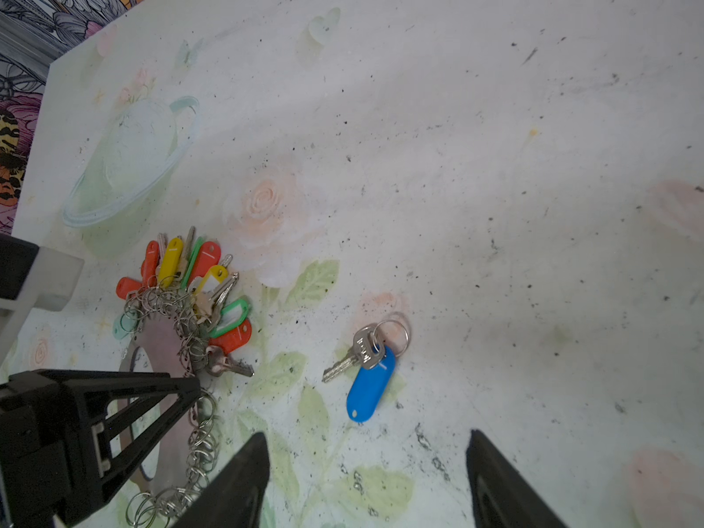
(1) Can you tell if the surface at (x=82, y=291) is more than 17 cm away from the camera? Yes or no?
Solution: yes
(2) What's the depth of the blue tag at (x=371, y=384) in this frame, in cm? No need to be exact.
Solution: roughly 18 cm
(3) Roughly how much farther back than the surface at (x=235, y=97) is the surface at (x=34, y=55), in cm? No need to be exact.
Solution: roughly 28 cm
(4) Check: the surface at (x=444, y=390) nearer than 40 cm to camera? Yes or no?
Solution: yes
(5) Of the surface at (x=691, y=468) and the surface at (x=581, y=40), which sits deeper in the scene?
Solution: the surface at (x=581, y=40)
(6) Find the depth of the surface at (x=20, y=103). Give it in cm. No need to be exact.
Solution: roughly 58 cm
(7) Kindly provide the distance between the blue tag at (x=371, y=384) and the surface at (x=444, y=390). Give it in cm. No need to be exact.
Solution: roughly 4 cm
